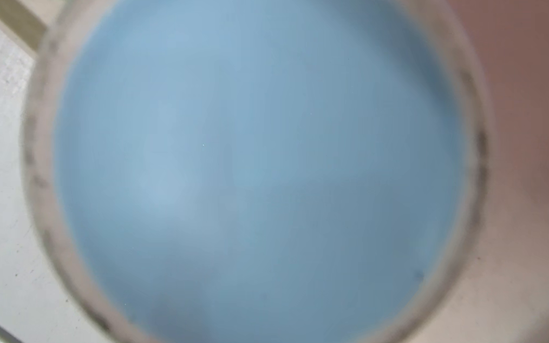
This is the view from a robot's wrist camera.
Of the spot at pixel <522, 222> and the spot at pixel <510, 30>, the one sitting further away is the spot at pixel <522, 222>.
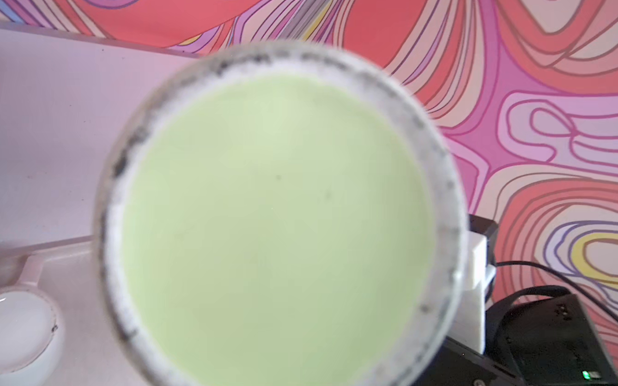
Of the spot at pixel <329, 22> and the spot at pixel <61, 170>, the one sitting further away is the spot at pixel <329, 22>.
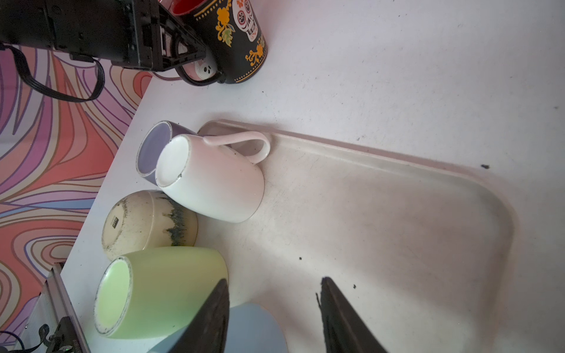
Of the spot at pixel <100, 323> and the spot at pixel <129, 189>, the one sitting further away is the spot at pixel <129, 189>.
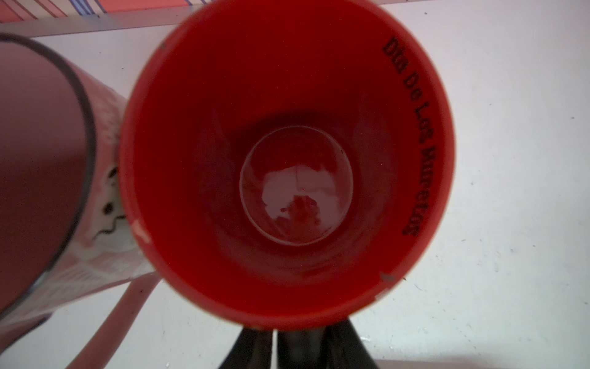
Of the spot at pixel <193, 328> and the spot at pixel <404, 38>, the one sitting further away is the spot at pixel <193, 328>.
